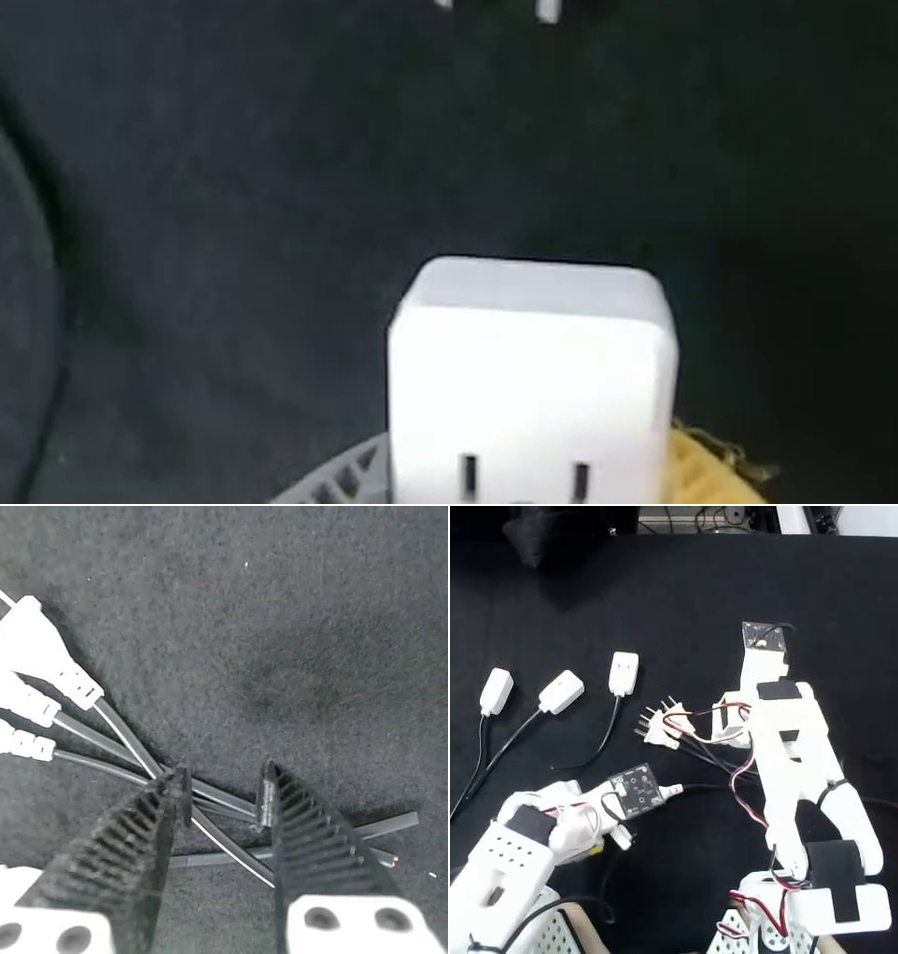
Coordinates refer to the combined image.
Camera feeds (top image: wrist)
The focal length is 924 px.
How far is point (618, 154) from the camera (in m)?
0.124
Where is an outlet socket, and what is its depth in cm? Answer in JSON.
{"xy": [534, 385], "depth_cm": 10.3}
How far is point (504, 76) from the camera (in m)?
0.125
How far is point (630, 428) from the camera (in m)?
0.104
